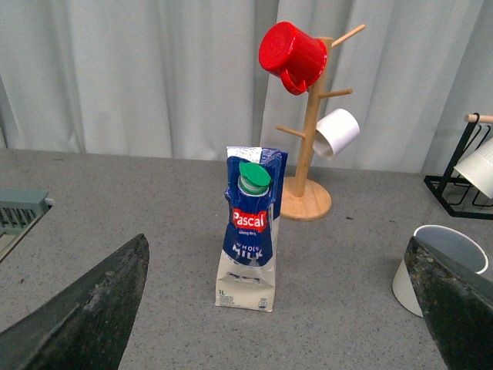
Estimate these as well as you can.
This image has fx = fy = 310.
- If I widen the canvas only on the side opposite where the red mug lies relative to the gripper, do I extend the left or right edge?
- Left.
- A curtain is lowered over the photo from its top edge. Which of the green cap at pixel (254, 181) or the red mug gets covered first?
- The red mug.
